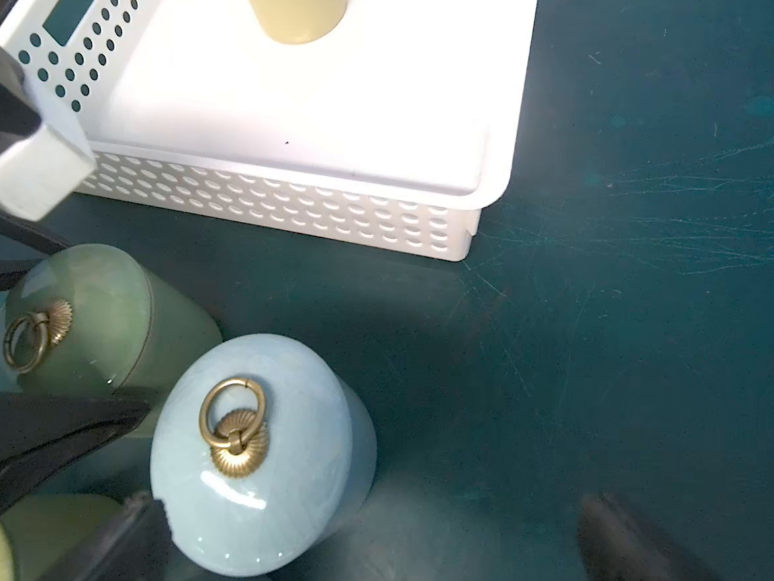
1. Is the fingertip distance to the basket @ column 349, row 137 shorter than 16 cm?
No.
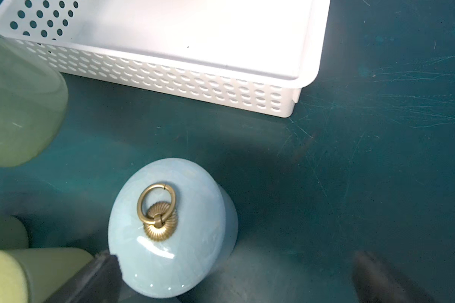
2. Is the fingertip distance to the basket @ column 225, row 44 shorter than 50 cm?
Yes.
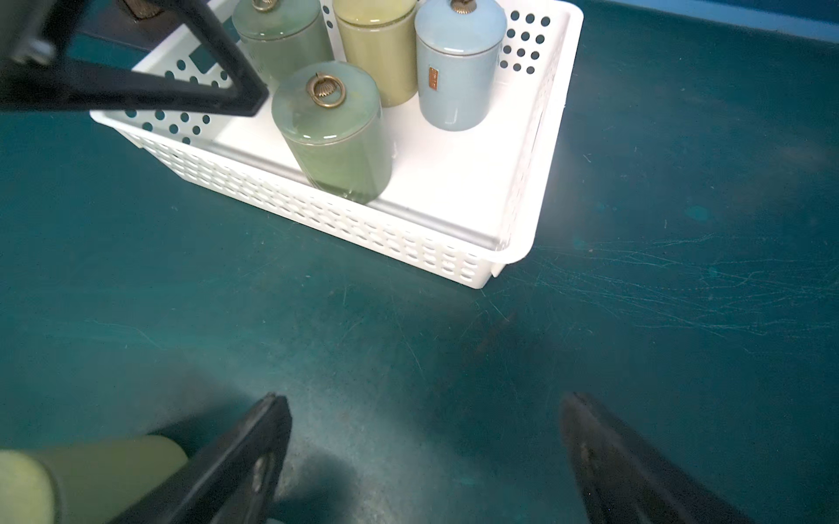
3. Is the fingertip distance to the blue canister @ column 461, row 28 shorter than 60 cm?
Yes.
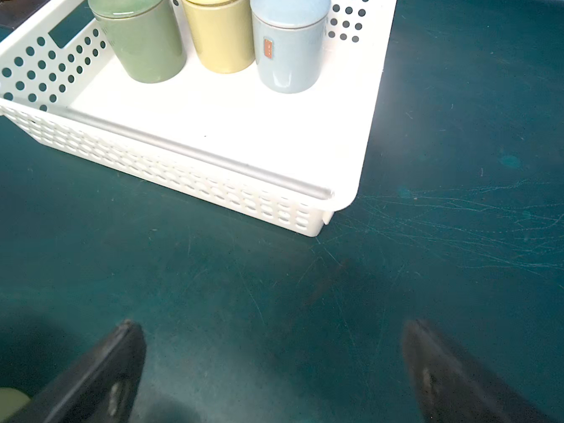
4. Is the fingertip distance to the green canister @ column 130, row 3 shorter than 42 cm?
Yes.
